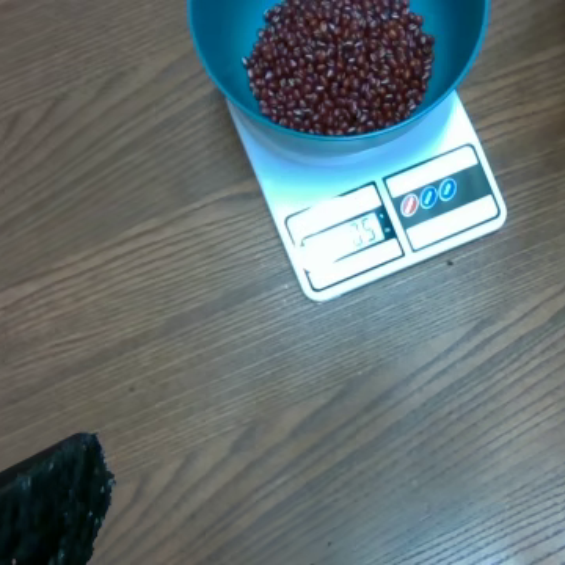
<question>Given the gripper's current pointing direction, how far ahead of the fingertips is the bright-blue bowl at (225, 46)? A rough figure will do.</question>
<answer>276 mm.</answer>
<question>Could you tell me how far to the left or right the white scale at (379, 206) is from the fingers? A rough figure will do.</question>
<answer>15 mm to the right.</answer>
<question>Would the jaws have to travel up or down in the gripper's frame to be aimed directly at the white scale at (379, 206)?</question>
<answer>Down.</answer>
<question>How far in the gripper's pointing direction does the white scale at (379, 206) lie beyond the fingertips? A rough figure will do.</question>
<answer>269 mm.</answer>
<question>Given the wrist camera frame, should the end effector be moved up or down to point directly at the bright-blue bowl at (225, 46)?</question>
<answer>Up.</answer>
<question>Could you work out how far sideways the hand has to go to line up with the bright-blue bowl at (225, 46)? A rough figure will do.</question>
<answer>82 mm to the left.</answer>
